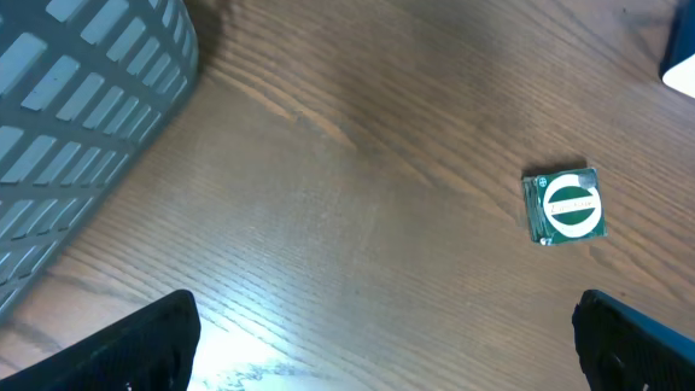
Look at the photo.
Query: How far is the grey slatted basket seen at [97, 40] from me, looking through this camera, in mm? A rough figure will do.
Result: 173 millimetres
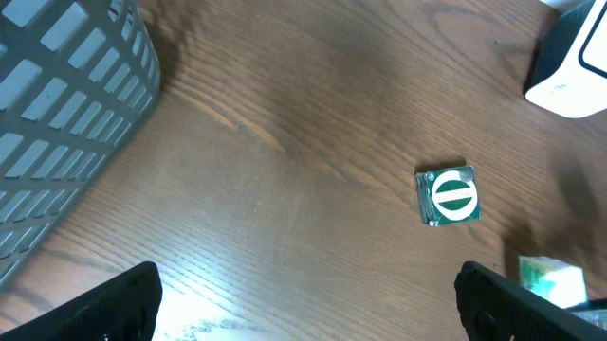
Query: How far is the grey slatted basket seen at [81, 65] from me, looking through this camera, in mm? A rough figure will do.
Result: 173 millimetres
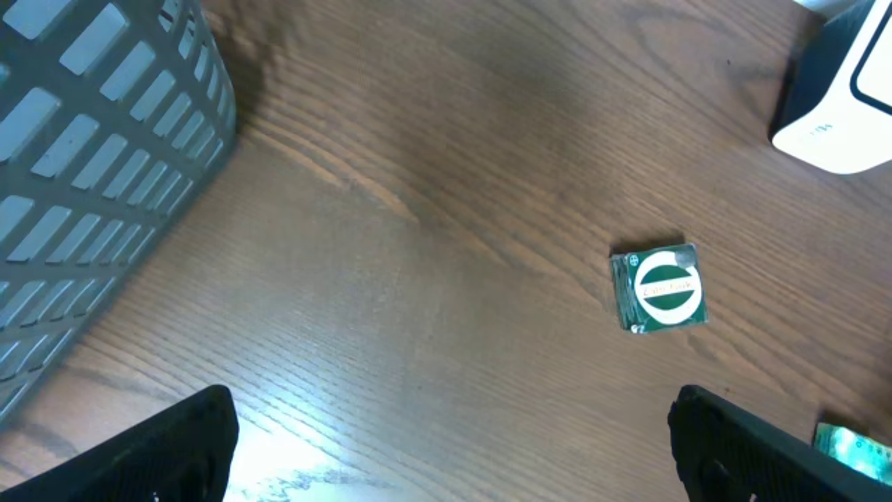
Query: How far is the grey slatted basket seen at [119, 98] from me, looking through this camera, in mm? A rough figure will do.
Result: 174 millimetres
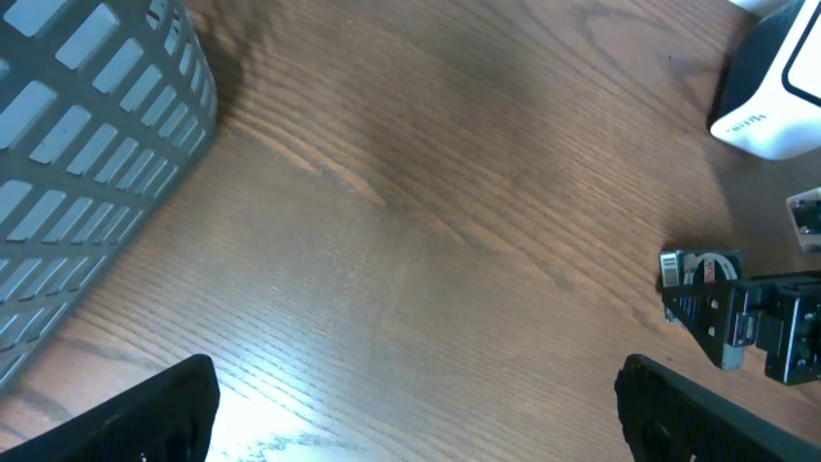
Query: How far is the grey slatted basket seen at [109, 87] from me, looking through this camera, in mm? A rough figure will do.
Result: 173 millimetres
